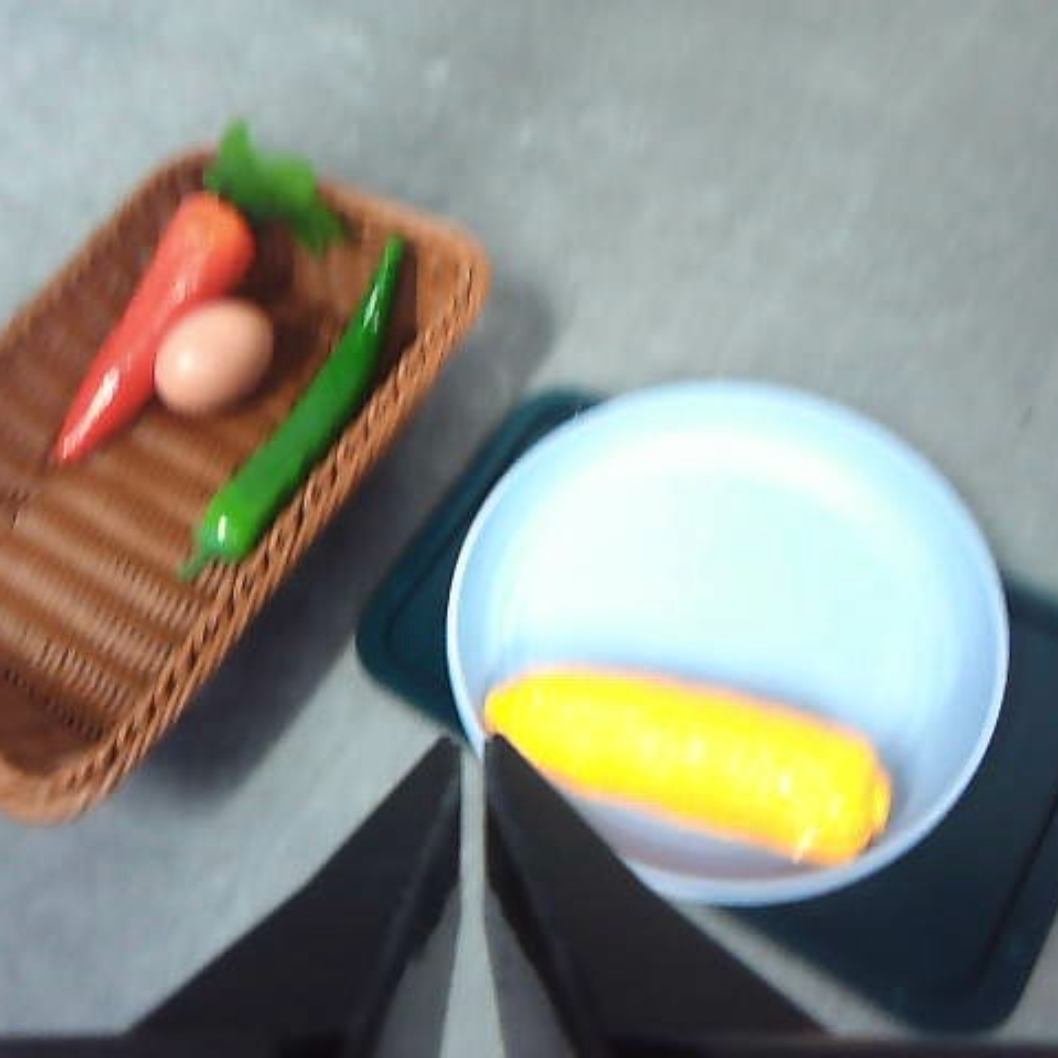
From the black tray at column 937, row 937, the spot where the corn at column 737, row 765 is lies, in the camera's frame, 6.8 cm to the left, 5.9 cm up and 0.7 cm back.
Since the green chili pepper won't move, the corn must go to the left in the image to meet it.
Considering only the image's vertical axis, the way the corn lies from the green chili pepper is down.
